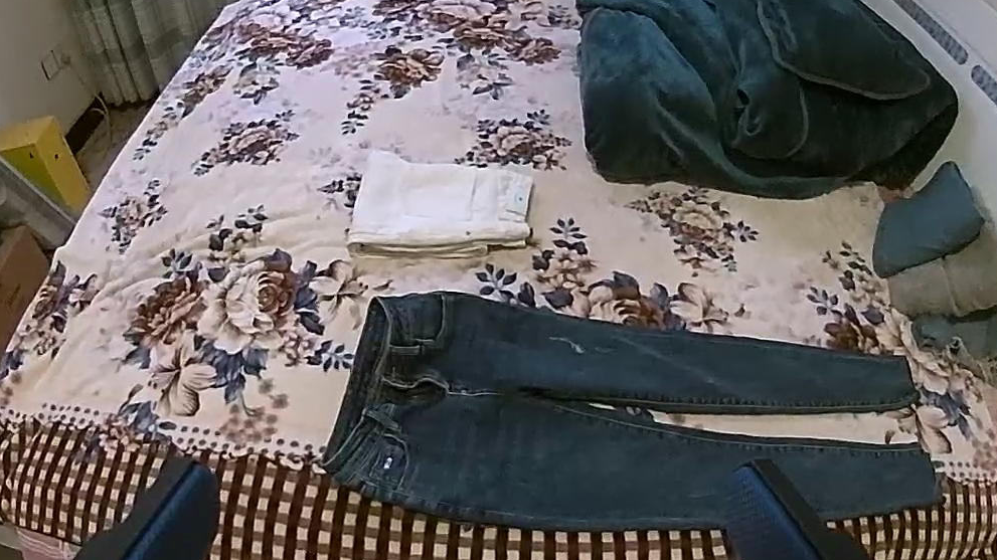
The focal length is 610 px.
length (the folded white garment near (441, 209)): 28.6 centimeters.
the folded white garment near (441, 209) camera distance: 96.1 centimeters.
